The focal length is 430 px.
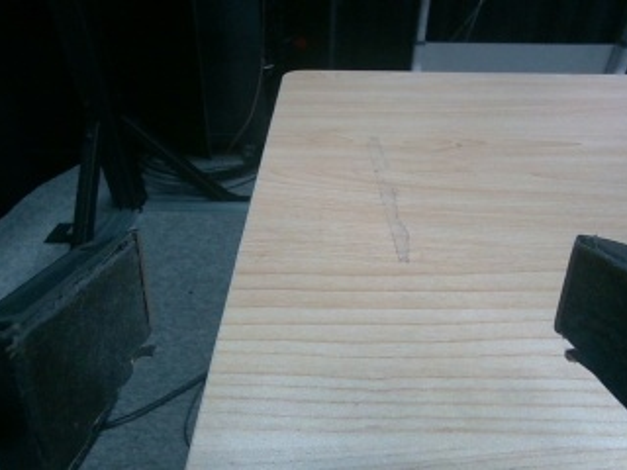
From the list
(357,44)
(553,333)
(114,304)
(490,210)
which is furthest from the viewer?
(357,44)

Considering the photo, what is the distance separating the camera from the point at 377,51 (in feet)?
4.901

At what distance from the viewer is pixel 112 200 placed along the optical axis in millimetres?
1366

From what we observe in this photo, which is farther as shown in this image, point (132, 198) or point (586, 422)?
point (132, 198)

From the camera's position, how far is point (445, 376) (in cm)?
20.7

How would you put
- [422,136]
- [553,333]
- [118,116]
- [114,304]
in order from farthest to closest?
[118,116]
[422,136]
[553,333]
[114,304]

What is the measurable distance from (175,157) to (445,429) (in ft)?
4.132

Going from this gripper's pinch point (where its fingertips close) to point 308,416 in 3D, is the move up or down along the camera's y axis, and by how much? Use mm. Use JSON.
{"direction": "down", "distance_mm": 74}

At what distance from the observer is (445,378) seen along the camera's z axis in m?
0.206

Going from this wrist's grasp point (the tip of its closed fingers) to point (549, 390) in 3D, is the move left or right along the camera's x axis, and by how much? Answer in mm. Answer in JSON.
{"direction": "right", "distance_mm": 102}

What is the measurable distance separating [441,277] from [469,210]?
75 mm

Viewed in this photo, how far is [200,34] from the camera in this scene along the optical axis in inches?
55.11

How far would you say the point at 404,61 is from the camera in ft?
4.940

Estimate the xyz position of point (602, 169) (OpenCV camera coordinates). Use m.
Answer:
(0.239, -0.054, 0.349)

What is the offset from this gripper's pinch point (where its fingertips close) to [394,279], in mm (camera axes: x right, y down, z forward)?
(40, 19, 145)

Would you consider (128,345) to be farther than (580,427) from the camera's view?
No

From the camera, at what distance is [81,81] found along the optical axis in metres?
1.074

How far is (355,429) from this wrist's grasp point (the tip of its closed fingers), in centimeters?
10.8

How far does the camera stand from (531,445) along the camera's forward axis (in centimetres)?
18.0

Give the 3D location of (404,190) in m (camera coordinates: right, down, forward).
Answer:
(0.070, -0.034, 0.328)

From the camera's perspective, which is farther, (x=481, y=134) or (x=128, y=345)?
(x=481, y=134)

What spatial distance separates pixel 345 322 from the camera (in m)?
0.233

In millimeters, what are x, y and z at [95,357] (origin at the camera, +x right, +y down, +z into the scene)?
(-38, 21, 73)

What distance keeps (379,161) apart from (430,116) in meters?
0.104

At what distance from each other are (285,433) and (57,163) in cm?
164.0

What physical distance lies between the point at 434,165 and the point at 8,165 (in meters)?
1.427

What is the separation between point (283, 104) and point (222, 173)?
1184 millimetres
